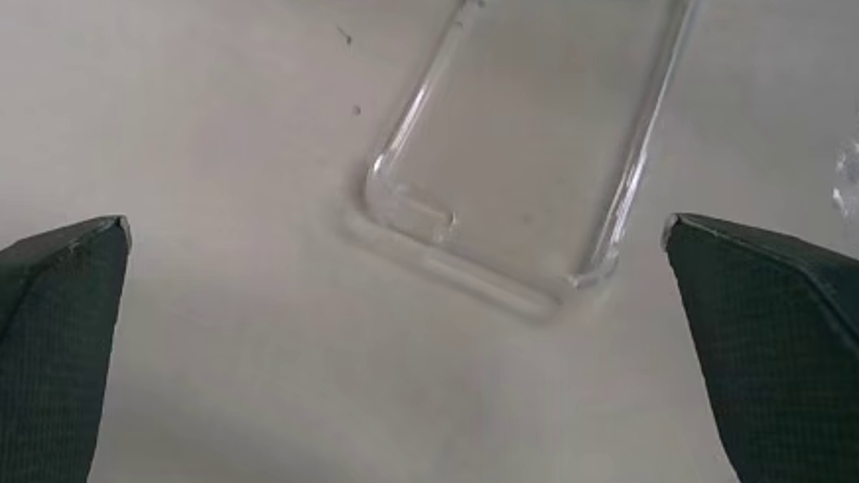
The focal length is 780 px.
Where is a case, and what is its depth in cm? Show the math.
Location: (503, 182)
Endpoints: (431, 63), (647, 145)
Span in the image = √((647 − 431)² + (145 − 63)²) = 231 px
Real span ≈ 5.7 cm
Distance from the camera = focal length × real span / span in the image = 780 × 5.7 / 231 = 19.2 cm
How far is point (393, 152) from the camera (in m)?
0.184
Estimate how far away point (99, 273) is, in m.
0.092
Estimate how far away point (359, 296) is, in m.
0.164
